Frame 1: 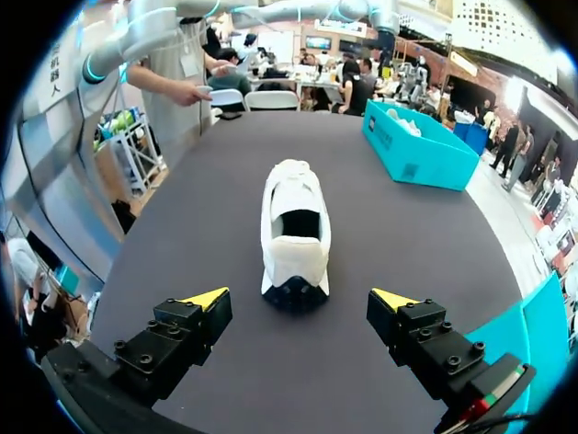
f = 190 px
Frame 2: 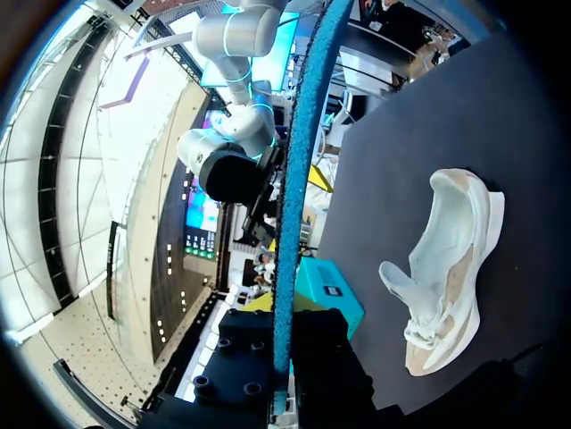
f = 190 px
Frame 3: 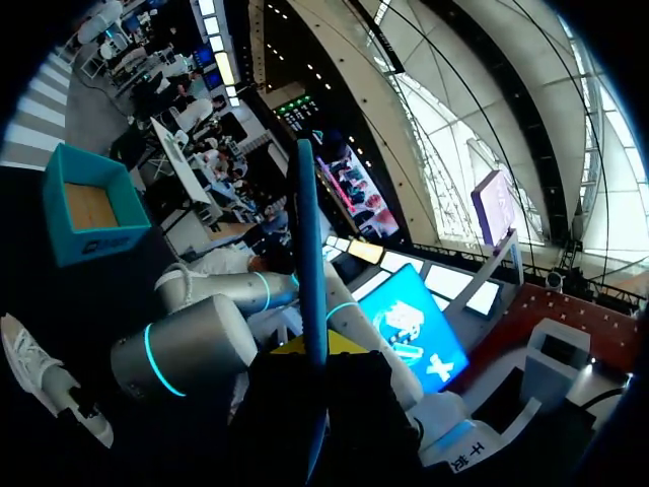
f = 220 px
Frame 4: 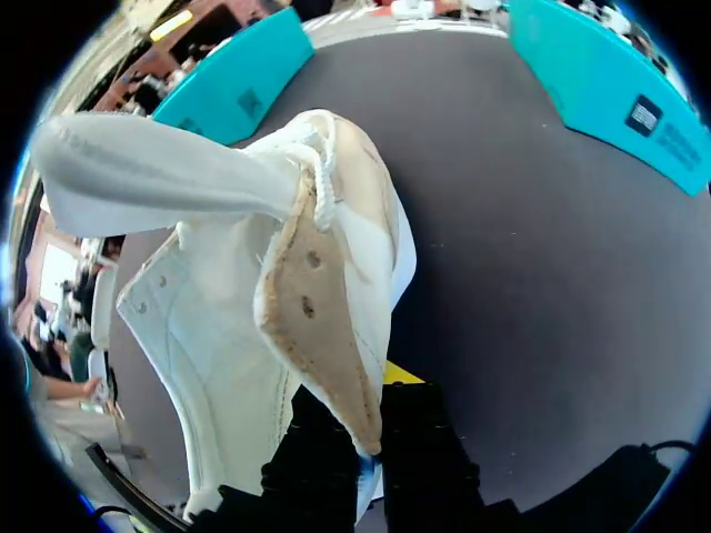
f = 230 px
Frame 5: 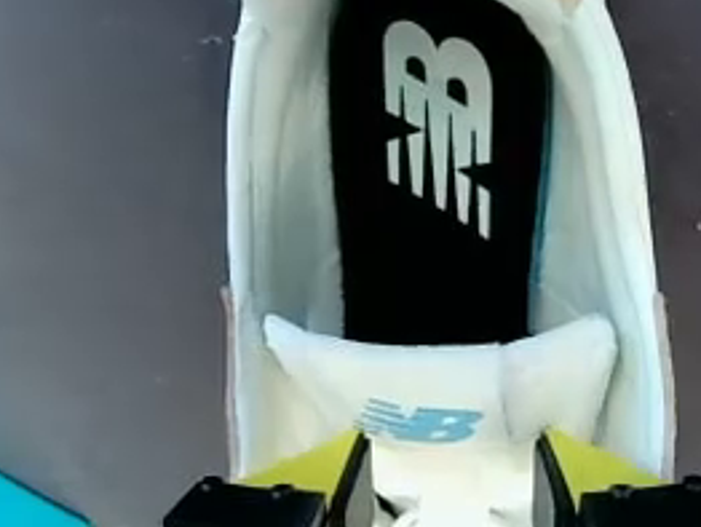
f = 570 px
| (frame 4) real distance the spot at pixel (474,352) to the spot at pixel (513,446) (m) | 0.085 |
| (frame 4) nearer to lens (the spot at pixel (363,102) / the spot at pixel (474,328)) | spot at pixel (474,328) |
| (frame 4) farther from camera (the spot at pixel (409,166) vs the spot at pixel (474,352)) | spot at pixel (409,166) |
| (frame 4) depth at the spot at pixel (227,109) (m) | 0.216 |
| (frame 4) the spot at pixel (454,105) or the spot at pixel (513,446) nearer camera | spot at pixel (513,446) |
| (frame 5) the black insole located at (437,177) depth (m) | 0.150 |
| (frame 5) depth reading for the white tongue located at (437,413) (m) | 0.105 |
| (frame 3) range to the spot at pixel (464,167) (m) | 4.023 |
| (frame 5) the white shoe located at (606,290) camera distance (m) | 0.104 |
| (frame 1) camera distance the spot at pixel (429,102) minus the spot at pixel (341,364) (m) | 2.766 |
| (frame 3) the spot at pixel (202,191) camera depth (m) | 2.059 |
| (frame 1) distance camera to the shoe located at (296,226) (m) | 0.287 |
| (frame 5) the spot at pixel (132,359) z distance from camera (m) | 0.264 |
